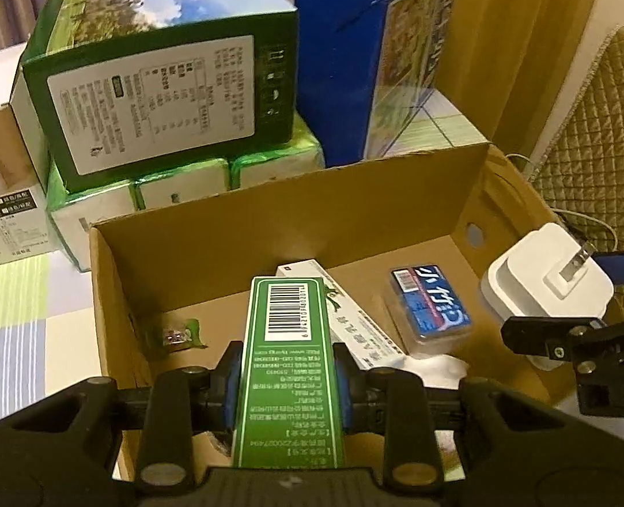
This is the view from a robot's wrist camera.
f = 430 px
Prompt: Say which is more distant from the camera: the spot at 562,211 or the spot at 531,269. Answer in a sentence.
Response: Of the pair the spot at 562,211 and the spot at 531,269, the one farther out is the spot at 562,211.

Prompt: What distance separates the spot at 248,197 from the camera? Roughly is fine. Answer in a sentence.
Response: The estimated depth of the spot at 248,197 from the camera is 30 cm.

Prompt: Say how far the spot at 531,269 is from the spot at 445,75. Roughly is fine. Answer in a sentence.
Response: The spot at 445,75 lies at a distance from the spot at 531,269 of about 60 cm.

